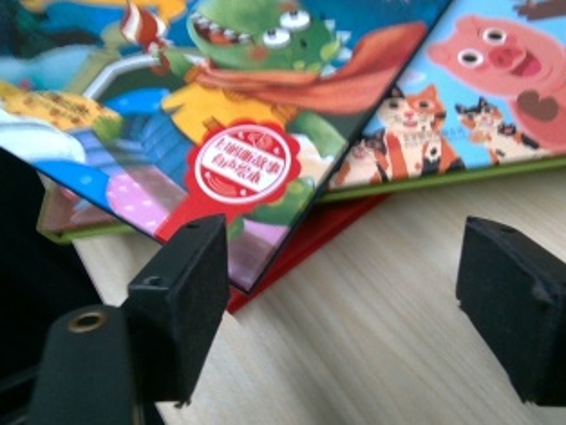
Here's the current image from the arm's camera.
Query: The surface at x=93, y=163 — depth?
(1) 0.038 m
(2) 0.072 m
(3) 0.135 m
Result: (3)
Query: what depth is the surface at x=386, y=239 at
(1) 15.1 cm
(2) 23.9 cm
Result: (1)
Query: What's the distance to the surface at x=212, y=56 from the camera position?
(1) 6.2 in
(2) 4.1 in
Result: (1)
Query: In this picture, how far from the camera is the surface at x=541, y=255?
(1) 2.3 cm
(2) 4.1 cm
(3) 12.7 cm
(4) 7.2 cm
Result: (4)
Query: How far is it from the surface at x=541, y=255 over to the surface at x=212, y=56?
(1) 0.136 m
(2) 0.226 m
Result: (1)
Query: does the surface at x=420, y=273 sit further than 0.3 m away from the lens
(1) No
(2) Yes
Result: (1)
